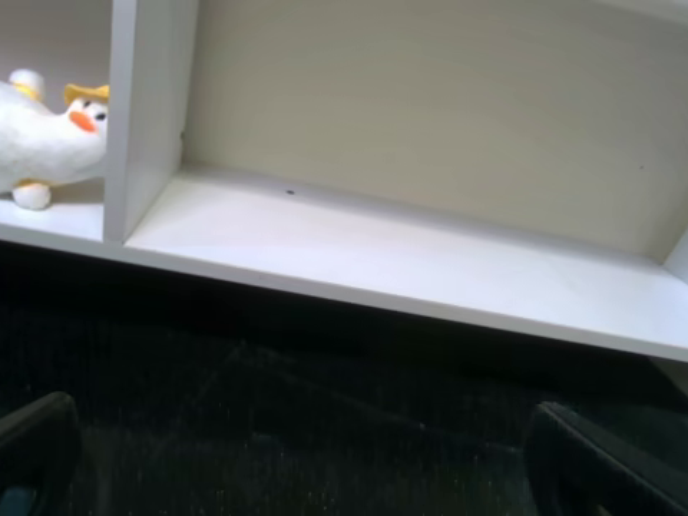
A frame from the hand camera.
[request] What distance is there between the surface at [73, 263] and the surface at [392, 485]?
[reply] 341 mm
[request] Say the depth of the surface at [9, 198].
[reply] 296 mm
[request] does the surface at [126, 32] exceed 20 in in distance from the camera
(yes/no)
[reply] No
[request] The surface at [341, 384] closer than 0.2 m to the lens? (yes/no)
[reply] No
